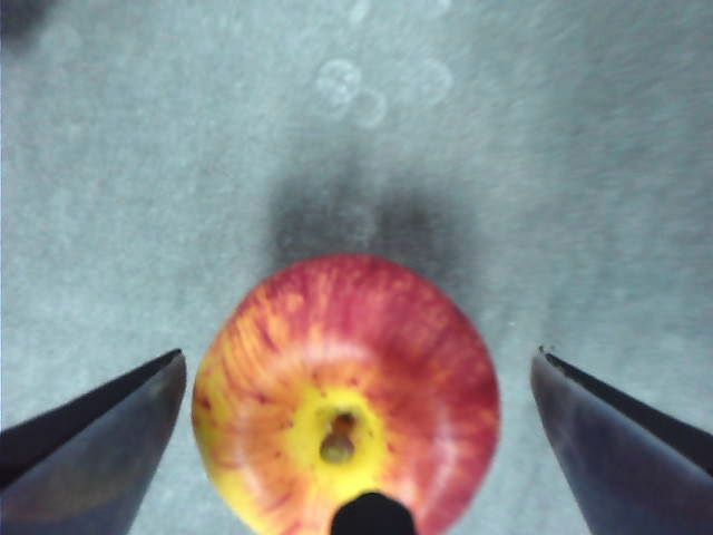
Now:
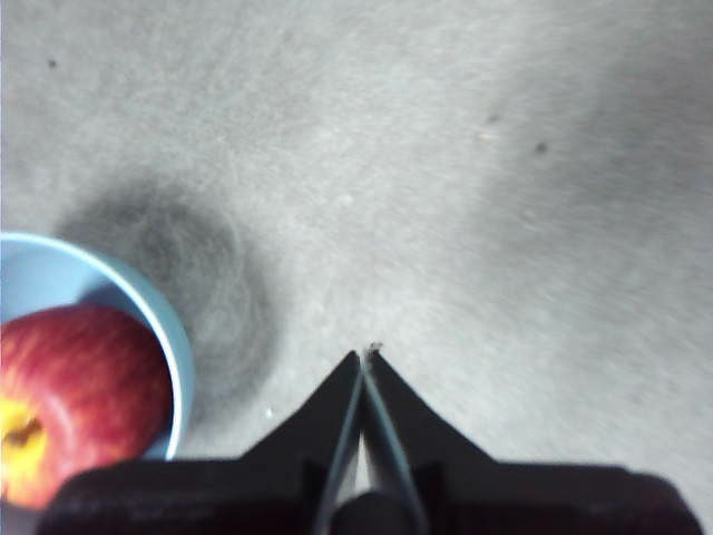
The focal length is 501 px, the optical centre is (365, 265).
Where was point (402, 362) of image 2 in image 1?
out of view
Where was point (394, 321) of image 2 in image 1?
out of view
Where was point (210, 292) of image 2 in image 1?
out of view
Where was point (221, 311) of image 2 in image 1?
out of view
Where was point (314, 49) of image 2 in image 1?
out of view
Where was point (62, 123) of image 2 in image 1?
out of view
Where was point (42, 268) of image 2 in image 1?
out of view
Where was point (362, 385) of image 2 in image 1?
on the gripper
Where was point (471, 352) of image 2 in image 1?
out of view
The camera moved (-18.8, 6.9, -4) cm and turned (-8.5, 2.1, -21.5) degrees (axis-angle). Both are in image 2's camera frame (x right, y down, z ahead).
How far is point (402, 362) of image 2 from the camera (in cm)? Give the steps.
Match in image 1: out of view, so can't triangulate
Estimated depth ~ 23.2 cm
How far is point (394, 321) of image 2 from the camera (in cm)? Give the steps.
Match in image 1: out of view, so can't triangulate
Estimated depth ~ 23.0 cm
